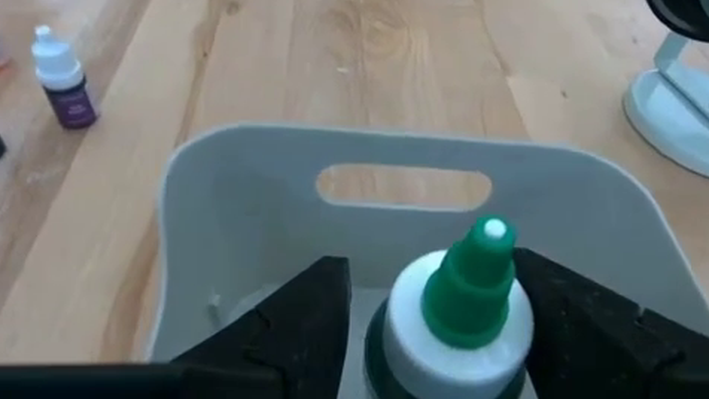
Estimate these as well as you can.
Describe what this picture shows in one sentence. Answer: A black gripper holds a bottle with a green tip and white top over a grey bin on a wooden table, with a small purple-labelled bottle off to the left.
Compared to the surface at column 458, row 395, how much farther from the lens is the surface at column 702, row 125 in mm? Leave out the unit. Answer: 203
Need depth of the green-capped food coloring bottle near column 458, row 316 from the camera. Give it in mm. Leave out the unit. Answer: 75
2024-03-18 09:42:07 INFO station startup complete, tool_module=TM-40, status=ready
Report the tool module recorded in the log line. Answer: The tool module is TM-40.
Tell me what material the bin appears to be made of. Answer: It appears to be made of plastic.
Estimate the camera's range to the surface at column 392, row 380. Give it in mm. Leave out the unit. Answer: 86
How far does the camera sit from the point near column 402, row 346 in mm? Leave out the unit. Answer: 80
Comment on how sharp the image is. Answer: The image is somewhat soft, with fine details looking a little blurry.
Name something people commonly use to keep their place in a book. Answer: People commonly use a bookmark.
